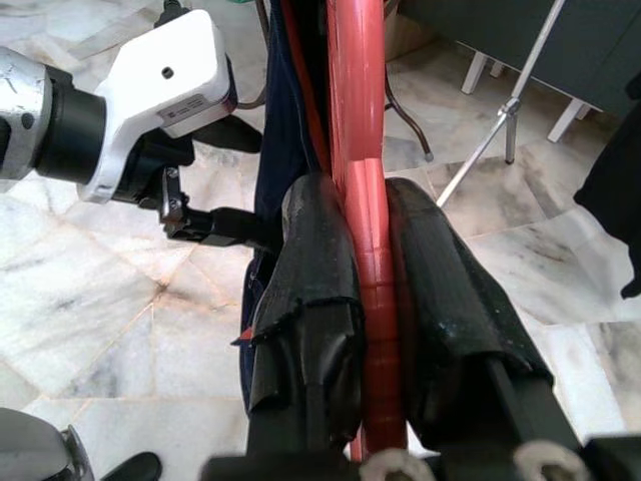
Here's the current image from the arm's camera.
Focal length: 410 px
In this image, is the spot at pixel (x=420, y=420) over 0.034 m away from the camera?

yep

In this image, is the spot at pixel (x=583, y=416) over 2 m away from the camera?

nope

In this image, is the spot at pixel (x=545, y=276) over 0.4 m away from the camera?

yep

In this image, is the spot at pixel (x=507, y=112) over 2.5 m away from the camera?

nope

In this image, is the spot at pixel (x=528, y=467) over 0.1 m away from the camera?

nope

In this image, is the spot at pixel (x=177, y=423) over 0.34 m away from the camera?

yep

